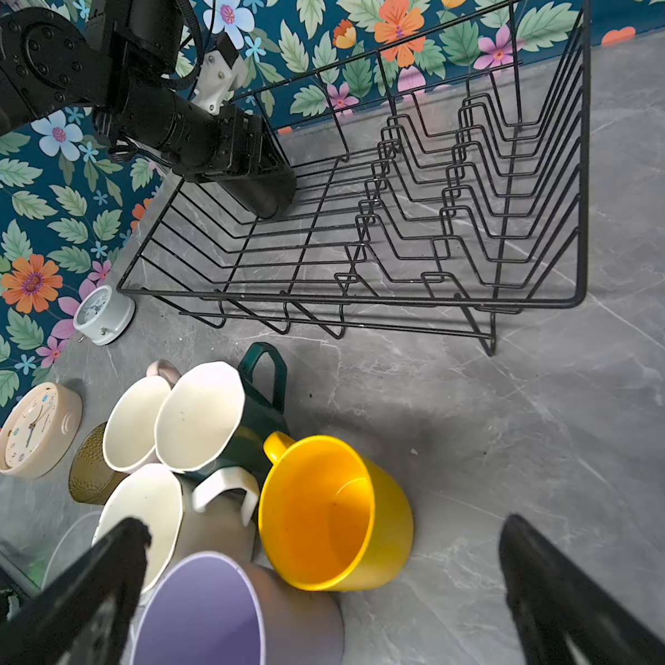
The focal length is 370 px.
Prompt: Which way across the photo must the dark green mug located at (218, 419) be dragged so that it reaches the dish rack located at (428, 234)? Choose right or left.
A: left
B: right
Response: B: right

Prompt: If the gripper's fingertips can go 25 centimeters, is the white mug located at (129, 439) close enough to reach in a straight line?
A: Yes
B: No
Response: B: No

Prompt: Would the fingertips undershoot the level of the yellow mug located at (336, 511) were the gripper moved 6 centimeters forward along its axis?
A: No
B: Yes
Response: B: Yes

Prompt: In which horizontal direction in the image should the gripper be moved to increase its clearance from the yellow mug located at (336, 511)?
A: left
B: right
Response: A: left

